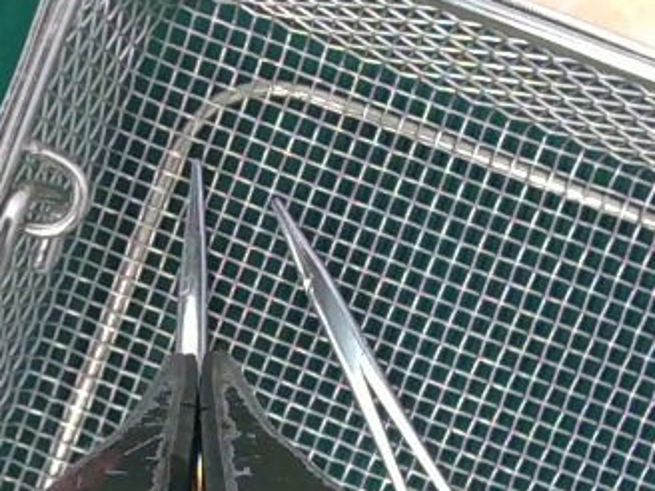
**Question:** Figure out whether pixel <280, 366> or pixel <616, 106> is nearer the camera.
**Answer:** pixel <616, 106>

**Question:** How far into the scene is pixel <386, 58>, counting from the camera in inches? Number only.
**Answer:** 8.7

**Question:** What's the distance from my viewpoint to pixel <484, 148> in inches? Number only.
**Answer:** 9.1

**Question:** How far does the camera sit from pixel <396, 228> in inches? Number only.
**Answer:** 9.0

**Question:** Estimate how far pixel <234, 138> lies from pixel <484, 148> in the physical scene. (in inches) Number only.
**Answer:** 2.6

**Question:** Distance of pixel <234, 138> from the lens in inches? Number only.
**Answer:** 9.0

**Question:** Estimate depth: pixel <342, 136>. (in inches) Number only.
**Answer:** 9.0

